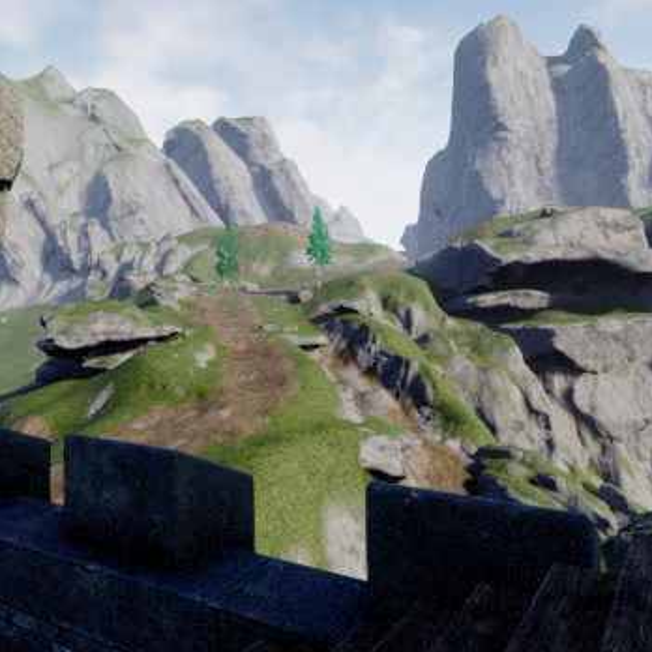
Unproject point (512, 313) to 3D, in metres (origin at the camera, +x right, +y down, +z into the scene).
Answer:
(22.18, -1.60, 75.10)

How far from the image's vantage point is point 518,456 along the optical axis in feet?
139

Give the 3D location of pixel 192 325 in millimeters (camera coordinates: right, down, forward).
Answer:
(-14311, -123, 62332)

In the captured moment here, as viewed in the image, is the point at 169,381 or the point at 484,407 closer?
the point at 169,381

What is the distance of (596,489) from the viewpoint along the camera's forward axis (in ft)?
196

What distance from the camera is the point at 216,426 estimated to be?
3947 centimetres

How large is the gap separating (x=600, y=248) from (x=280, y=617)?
75.3 metres

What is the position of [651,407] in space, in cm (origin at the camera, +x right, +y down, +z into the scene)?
(3452, 860, 6875)

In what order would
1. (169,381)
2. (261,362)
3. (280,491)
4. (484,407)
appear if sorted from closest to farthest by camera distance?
(280,491) → (169,381) → (261,362) → (484,407)

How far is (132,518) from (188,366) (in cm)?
4573

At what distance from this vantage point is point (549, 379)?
7052 centimetres

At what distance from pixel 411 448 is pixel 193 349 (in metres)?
22.9

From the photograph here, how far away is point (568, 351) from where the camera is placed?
229ft

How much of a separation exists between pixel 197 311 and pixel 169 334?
1080cm

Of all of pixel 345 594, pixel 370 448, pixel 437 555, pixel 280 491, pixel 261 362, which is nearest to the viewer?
pixel 437 555

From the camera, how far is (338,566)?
3286 cm

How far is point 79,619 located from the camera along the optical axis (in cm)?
503

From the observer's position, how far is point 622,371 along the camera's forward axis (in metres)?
70.5

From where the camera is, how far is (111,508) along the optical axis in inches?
205

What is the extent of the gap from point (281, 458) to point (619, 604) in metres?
33.3

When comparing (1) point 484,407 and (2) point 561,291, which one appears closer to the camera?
(1) point 484,407

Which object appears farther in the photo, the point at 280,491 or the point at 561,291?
the point at 561,291

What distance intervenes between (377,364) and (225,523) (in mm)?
51453
